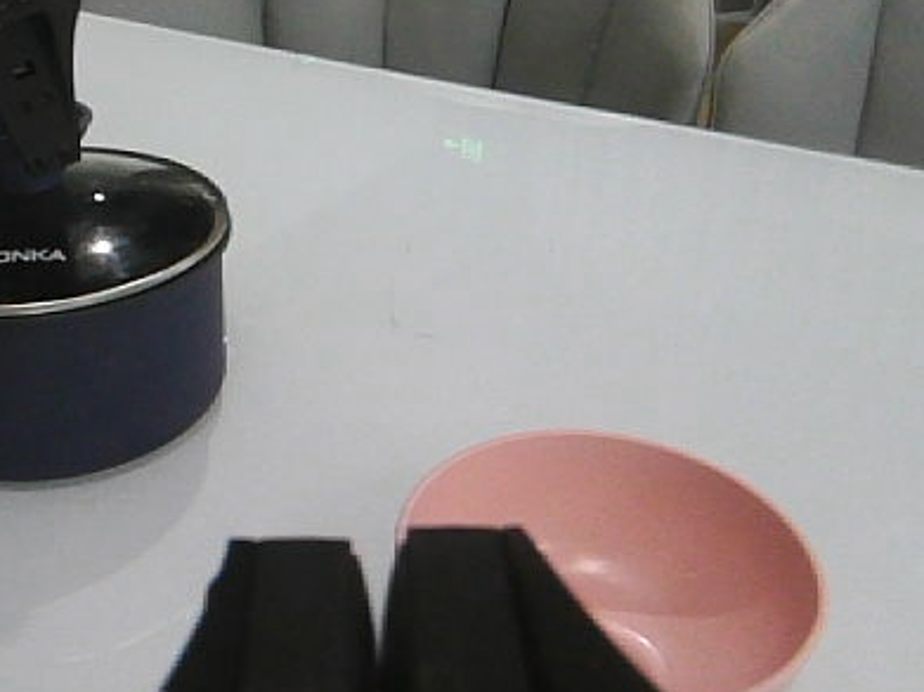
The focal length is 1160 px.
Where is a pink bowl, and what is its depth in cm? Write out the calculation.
Pixel: (691, 570)
Edge pixels: (475, 446), (803, 656)
Size in pixels = √((803 - 475)² + (656 - 446)²) = 389 px
Real size ≈ 13.0 cm
Depth = focal length · real size / size in pixels = 1160 · 13.0 / 389 = 38.8 cm
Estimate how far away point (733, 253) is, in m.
0.709
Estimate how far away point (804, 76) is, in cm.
106.9
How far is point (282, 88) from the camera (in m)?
0.978
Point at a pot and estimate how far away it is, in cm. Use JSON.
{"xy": [38, 334], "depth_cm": 45.5}
